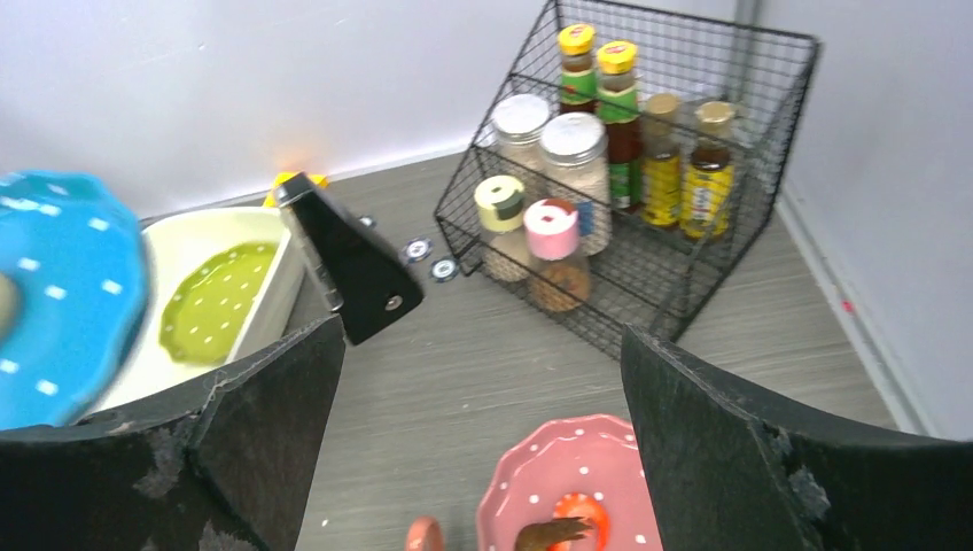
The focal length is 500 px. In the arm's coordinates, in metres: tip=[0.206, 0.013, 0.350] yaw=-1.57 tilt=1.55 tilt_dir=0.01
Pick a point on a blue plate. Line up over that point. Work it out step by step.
Blue plate: pixel (72, 253)
Spot straight below the gripper: (590, 545)
Offset right in the picture: about -0.277 m
Offset up in the picture: about 0.122 m
Picture right, in the arm's axes = (cos(yaw), sin(yaw)) = (cos(-1.57), sin(-1.57)) = (0.001, -1.000)
Picture up, in the arm's axes = (-sin(yaw), cos(yaw)) = (1.000, 0.001)
Move = offset right * picture right + offset up * picture up = -0.277 * (0.001, -1.000) + 0.122 * (1.000, 0.001) = (0.122, 0.277) m
New position = tip + move = (0.206, 0.013) + (0.122, 0.277) = (0.328, 0.290) m
Distance to move = sqrt(0.122^2 + 0.277^2) = 0.303 m
Already lined up (within 0.02 m)? 0.303 >= 0.02, so no
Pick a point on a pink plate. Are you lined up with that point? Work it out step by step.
Pink plate: pixel (576, 456)
Spot straight below the gripper: (590, 545)
Offset right in the picture: about -0.003 m
Offset up in the picture: about 0.071 m
Picture right, in the arm's axes = (cos(yaw), sin(yaw)) = (cos(-1.57), sin(-1.57)) = (0.001, -1.000)
Picture up, in the arm's axes = (-sin(yaw), cos(yaw)) = (1.000, 0.001)
Move = offset right * picture right + offset up * picture up = -0.003 * (0.001, -1.000) + 0.071 * (1.000, 0.001) = (0.071, 0.003) m
New position = tip + move = (0.206, 0.013) + (0.071, 0.003) = (0.277, 0.016) m
Distance to move = sqrt(0.071^2 + 0.003^2) = 0.071 m
Lined up (within 0.02 m)? 0.071 >= 0.02, so no
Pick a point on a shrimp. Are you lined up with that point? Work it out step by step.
Shrimp: pixel (576, 505)
Spot straight below the gripper: (590, 545)
Offset right in the picture: about -0.006 m
Offset up in the picture: about 0.026 m
Picture right, in the arm's axes = (cos(yaw), sin(yaw)) = (cos(-1.57), sin(-1.57)) = (0.001, -1.000)
Picture up, in the arm's axes = (-sin(yaw), cos(yaw)) = (1.000, 0.001)
Move = offset right * picture right + offset up * picture up = -0.006 * (0.001, -1.000) + 0.026 * (1.000, 0.001) = (0.026, 0.006) m
New position = tip + move = (0.206, 0.013) + (0.026, 0.006) = (0.232, 0.019) m
Distance to move = sqrt(0.026^2 + 0.006^2) = 0.027 m
Lined up (within 0.02 m)? 0.027 >= 0.02, so no
